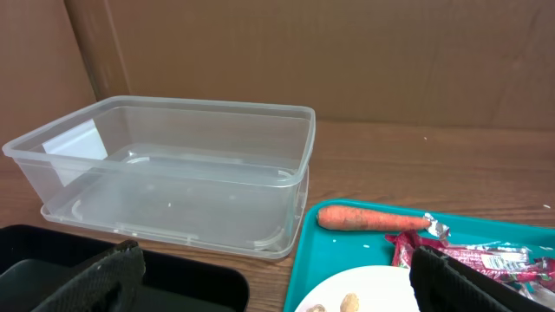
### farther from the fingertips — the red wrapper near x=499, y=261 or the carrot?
red wrapper

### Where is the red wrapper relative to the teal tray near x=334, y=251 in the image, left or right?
right

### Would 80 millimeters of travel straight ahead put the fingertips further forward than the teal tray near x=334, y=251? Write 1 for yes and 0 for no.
0

